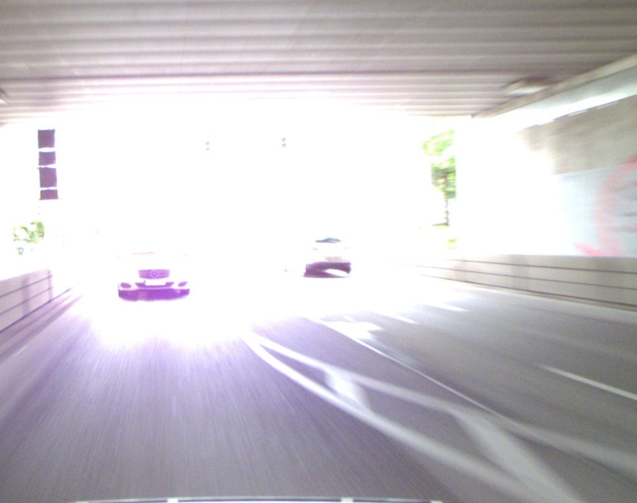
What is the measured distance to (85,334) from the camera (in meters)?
8.06

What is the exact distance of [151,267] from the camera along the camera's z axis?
12.2 metres

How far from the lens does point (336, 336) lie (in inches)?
338

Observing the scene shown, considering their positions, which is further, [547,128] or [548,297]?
[547,128]

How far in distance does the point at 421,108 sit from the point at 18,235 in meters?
22.3

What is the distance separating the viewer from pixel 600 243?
45.0 ft

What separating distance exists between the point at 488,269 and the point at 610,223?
2.65 m

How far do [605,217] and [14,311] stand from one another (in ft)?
41.1

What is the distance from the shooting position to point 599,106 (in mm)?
13507

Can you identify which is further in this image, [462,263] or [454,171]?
[454,171]

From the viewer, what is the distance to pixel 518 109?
16119mm

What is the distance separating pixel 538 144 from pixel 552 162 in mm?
703

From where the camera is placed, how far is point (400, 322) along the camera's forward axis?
32.8 ft

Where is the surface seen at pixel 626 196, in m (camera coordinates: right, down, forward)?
(6.02, -1.18, 13.05)

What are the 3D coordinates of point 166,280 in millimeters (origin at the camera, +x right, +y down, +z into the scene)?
(-3813, 717, 12183)

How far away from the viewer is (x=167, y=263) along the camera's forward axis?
1268cm

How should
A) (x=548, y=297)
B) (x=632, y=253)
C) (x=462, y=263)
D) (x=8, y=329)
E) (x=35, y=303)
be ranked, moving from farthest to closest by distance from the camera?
(x=462, y=263) > (x=632, y=253) > (x=548, y=297) > (x=35, y=303) > (x=8, y=329)

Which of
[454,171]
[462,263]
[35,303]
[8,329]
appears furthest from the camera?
[454,171]

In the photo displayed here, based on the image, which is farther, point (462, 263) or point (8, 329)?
point (462, 263)

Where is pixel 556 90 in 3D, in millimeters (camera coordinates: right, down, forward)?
(5411, -3968, 14768)

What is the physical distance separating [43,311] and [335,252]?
9.21m

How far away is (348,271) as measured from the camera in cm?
1648

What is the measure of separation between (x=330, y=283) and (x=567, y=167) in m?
6.74
